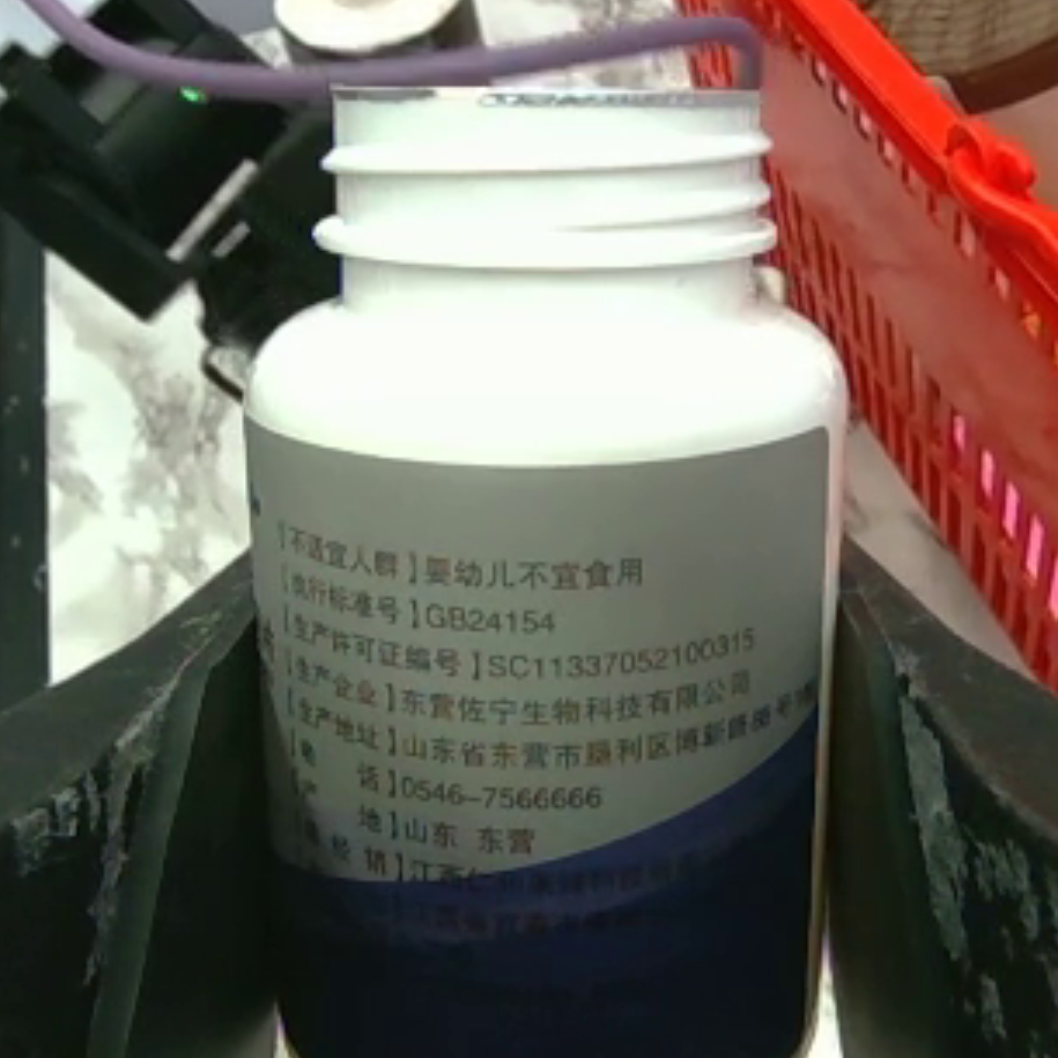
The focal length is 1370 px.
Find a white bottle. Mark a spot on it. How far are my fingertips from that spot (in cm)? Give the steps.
Where the fingertips would meet: at (560, 566), depth ≈ 14.9 cm
White bottle: at (549, 456), depth ≈ 9.2 cm
Forward = object depth - fingertip depth = 9.2 - 14.9 = -5.7 cm
Right of the fingertips ≈ 0.2 cm
Down from the fingertips ≈ -1.5 cm
Distance = √(forward² + right² + down²) = √((-5.7)² + 0.2² + (-1.5)²) = 5.9 cm
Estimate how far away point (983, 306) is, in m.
0.40
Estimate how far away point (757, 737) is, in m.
0.10
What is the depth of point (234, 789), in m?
0.11
